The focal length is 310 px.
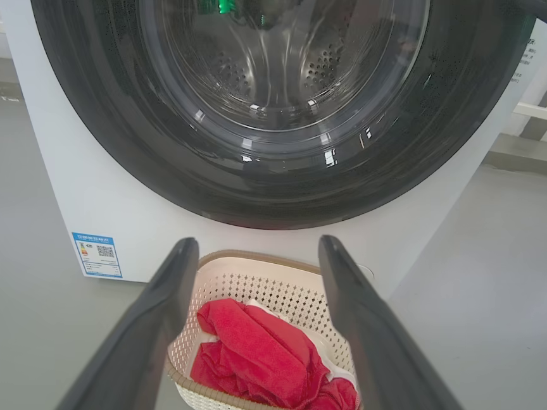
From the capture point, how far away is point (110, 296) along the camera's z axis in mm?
553

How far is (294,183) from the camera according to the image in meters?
0.399

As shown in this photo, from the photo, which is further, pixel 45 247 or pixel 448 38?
pixel 45 247

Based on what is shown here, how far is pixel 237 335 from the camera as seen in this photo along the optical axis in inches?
17.46

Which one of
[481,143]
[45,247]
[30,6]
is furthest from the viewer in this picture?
[45,247]

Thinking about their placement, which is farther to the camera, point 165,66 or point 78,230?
point 78,230

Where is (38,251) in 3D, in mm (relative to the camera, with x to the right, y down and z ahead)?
(-484, 97, 603)

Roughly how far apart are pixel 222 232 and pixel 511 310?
66.5 centimetres

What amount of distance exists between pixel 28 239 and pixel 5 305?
0.535 feet

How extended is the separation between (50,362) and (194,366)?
0.727ft

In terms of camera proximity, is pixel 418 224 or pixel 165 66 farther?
pixel 418 224

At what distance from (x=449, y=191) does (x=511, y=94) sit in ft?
0.464

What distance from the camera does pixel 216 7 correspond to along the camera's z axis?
322 millimetres

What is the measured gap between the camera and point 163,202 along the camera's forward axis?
44.7 centimetres

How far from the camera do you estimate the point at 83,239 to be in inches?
19.54

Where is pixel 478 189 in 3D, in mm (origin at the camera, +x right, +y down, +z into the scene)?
(729, -55, 1120)

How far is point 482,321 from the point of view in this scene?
65.7cm

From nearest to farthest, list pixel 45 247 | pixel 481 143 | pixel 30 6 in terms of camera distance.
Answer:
pixel 30 6 < pixel 481 143 < pixel 45 247

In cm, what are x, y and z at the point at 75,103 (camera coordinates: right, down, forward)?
(-21.5, -11.0, 31.6)

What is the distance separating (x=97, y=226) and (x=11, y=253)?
0.281 metres

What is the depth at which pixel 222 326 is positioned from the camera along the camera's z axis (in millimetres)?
466

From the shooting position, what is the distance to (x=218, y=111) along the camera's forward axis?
0.387 m

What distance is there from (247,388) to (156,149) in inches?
12.89
